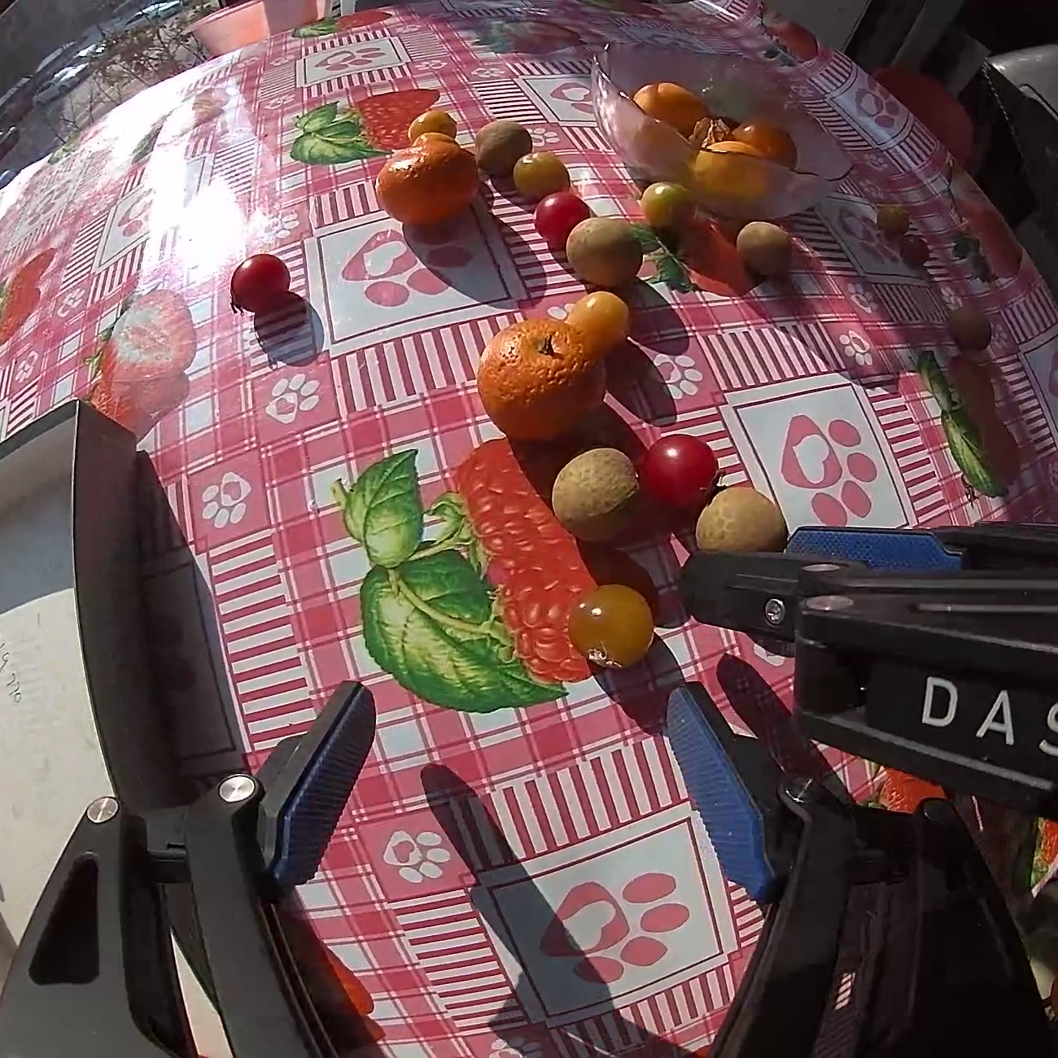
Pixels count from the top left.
Looking at the picture, what's the actual width of the yellow cherry tomato at pixel (611, 625) in cm? A rough figure will do. Spell it out.
Answer:
two centimetres
Need to know the nearer one: the lone red tomato at pixel (260, 283) or the grey tray at pixel (101, 570).
Answer:
the grey tray
